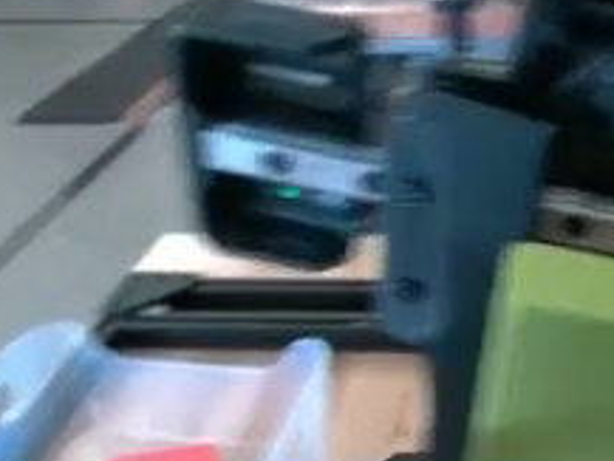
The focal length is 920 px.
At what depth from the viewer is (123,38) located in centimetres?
536.1

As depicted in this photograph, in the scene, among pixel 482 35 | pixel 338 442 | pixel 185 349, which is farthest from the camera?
pixel 482 35

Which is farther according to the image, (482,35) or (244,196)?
(482,35)

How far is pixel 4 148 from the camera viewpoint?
4.215 m

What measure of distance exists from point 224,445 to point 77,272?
8.541 feet

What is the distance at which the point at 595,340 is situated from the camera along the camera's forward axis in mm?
96

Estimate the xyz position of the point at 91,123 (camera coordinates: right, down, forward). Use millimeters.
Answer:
(-877, -442, 4328)

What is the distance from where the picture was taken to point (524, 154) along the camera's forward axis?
0.155 m

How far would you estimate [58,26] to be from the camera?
5678 mm

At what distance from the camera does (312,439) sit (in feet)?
1.774

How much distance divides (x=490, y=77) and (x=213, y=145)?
58 mm

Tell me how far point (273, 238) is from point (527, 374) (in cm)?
12.0

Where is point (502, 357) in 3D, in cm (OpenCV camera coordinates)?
(2.2, 1.4, 10.1)

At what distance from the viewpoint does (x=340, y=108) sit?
19.6 cm

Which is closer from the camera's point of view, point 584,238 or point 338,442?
point 584,238

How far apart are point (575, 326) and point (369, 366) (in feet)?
1.929

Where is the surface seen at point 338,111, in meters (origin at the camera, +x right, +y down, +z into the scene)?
(0.007, -0.024, 0.196)

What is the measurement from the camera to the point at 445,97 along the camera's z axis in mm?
160

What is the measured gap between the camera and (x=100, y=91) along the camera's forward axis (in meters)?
4.648

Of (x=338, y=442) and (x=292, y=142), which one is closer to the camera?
(x=292, y=142)

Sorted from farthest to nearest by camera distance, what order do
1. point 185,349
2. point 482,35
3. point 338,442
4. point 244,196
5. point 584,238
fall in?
point 482,35, point 185,349, point 338,442, point 244,196, point 584,238

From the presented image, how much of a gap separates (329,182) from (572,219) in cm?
5.0
